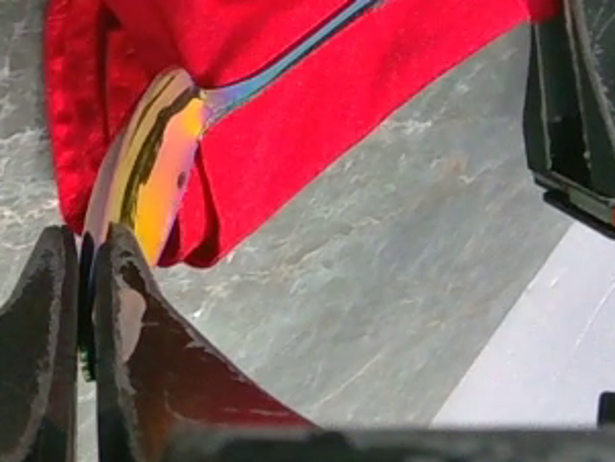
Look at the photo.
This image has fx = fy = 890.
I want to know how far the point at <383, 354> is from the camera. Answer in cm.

49.9

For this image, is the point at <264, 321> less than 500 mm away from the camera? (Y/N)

Y

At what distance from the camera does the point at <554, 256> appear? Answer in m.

0.658

